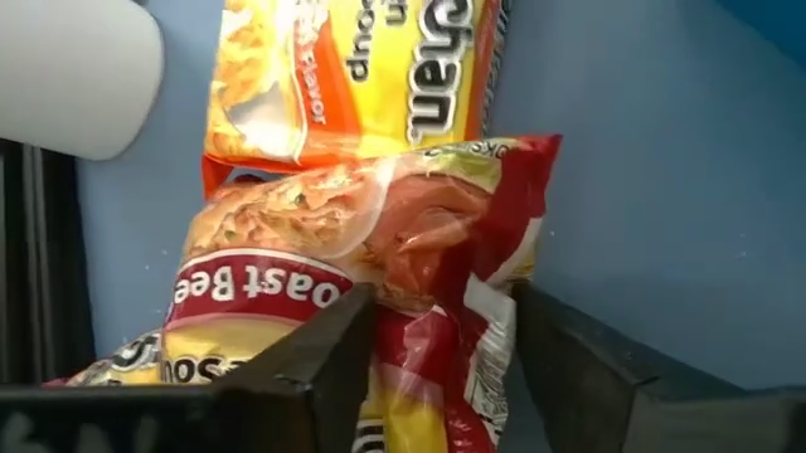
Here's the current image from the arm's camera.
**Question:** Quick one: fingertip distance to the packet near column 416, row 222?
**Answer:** 2.8 cm

